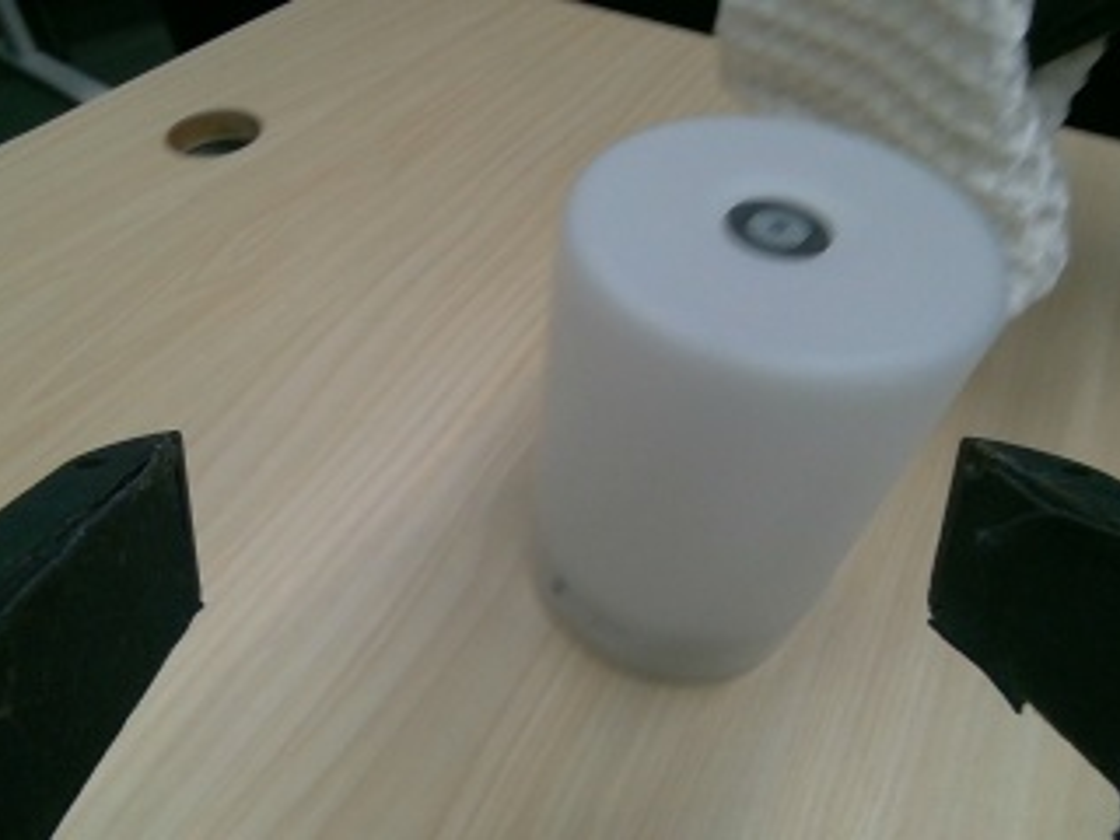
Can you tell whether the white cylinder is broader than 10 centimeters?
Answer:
no
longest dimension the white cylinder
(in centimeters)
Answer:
13.7 centimeters
